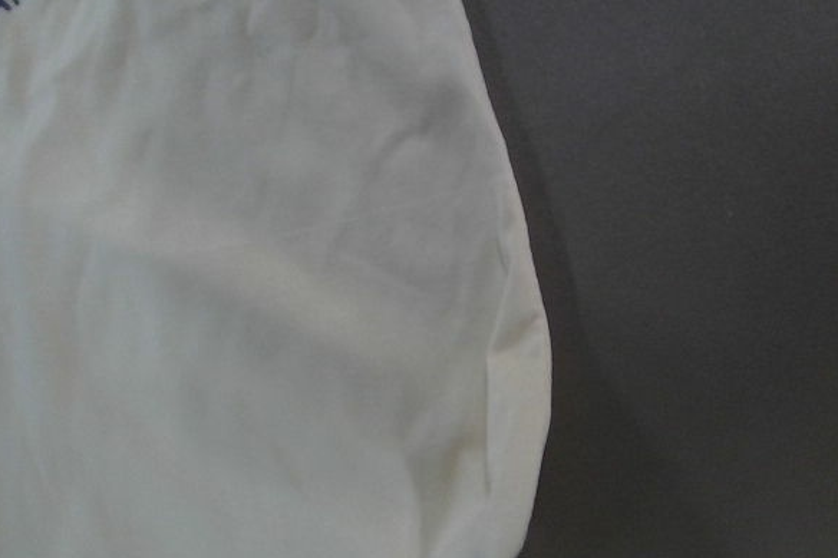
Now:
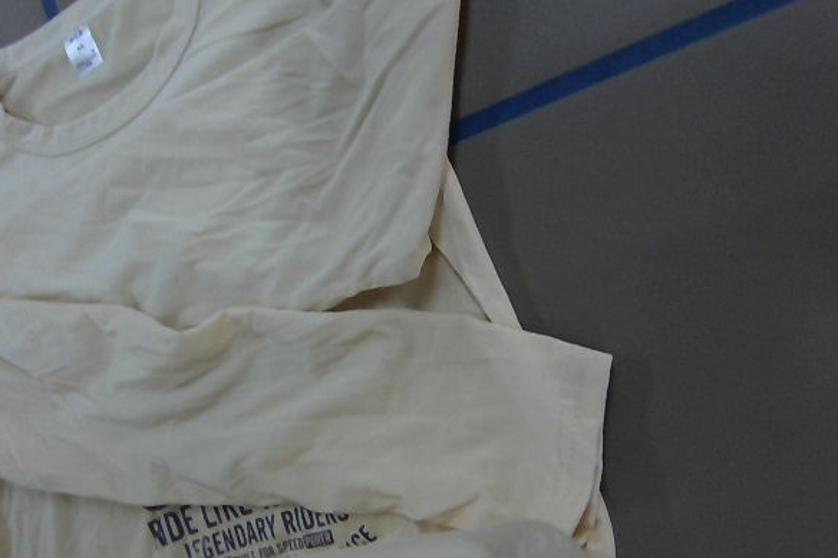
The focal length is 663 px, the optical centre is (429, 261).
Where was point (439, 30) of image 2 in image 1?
out of view
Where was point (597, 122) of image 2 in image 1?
out of view
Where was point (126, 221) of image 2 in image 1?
out of view
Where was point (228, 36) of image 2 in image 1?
out of view
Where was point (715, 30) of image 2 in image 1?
out of view
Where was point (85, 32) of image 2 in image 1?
out of view
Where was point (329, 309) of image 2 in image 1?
out of view
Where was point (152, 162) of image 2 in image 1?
out of view
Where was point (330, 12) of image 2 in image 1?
out of view
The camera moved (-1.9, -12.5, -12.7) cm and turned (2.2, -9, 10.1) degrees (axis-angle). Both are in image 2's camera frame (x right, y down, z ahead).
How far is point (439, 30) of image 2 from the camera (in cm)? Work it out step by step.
In image 1: out of view, so can't triangulate
Depth ≈ 31.2 cm
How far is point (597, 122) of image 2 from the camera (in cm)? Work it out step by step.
In image 1: out of view, so can't triangulate
Depth ≈ 29.8 cm
